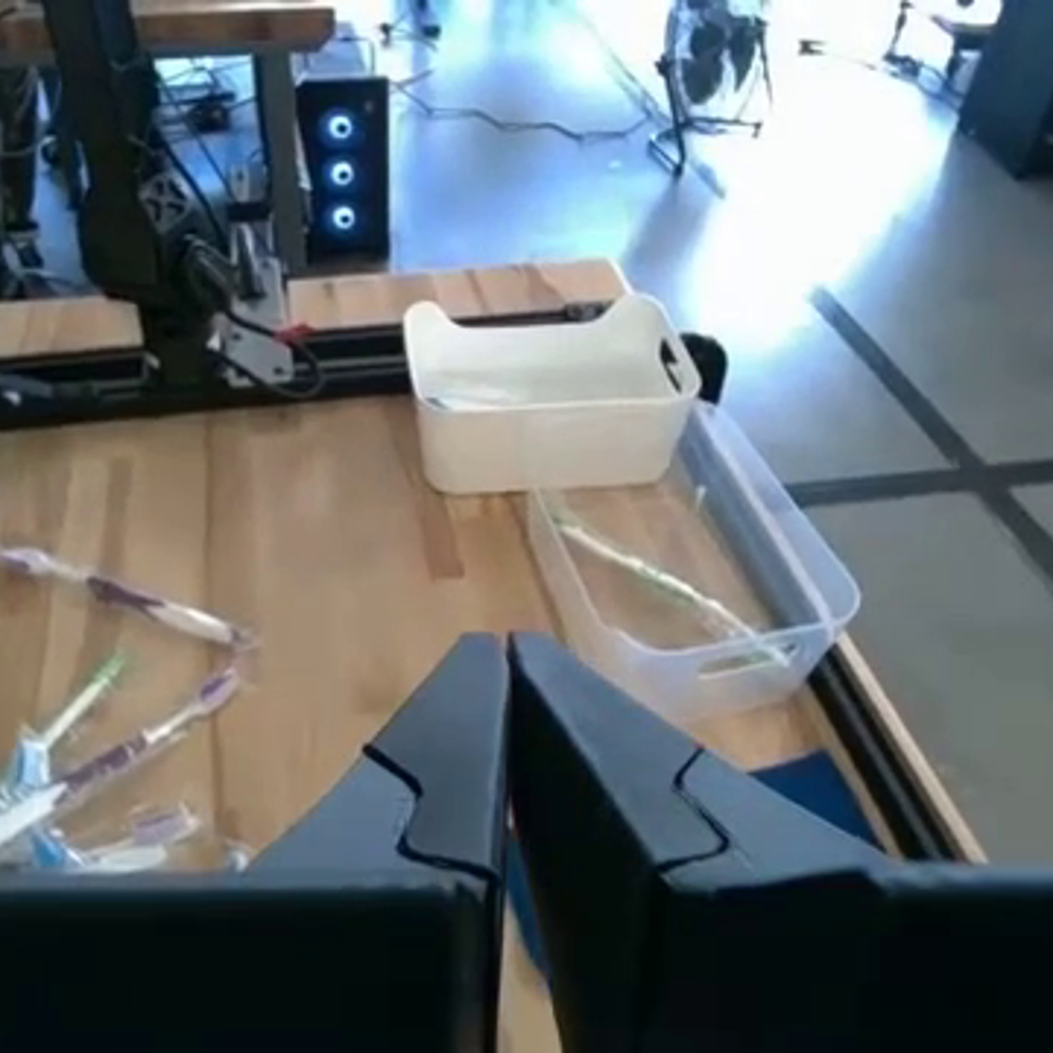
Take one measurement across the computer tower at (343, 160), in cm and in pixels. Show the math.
True span: about 44.8 cm
Opposite edges: (341, 76), (347, 257)
Span in pixels = sqrt((347 - 341)^2 + (257 - 76)^2) = 181 px
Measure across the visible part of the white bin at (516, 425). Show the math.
True span: about 20.3 cm
Opposite edges: (415, 399), (696, 390)
Span in pixels = sqrt((696 - 415)^2 + (399 - 390)^2) = 281 px
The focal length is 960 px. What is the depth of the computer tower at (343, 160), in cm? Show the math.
Distance from the camera = focal length * true span / span in pixels = 960 * 44.8 / 181 = 237.6 cm
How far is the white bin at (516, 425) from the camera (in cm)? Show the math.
Distance from the camera = focal length * true span / span in pixels = 960 * 20.3 / 281 = 69.4 cm
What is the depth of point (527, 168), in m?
3.101
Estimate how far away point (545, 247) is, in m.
2.695
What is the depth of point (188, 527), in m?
0.651
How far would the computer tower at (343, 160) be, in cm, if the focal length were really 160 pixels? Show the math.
Distance from the camera = focal length * true span / span in pixels = 160 * 44.8 / 181 = 39.6 cm
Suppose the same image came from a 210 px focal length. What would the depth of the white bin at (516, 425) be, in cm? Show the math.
Distance from the camera = focal length * true span / span in pixels = 210 * 20.3 / 281 = 15.2 cm
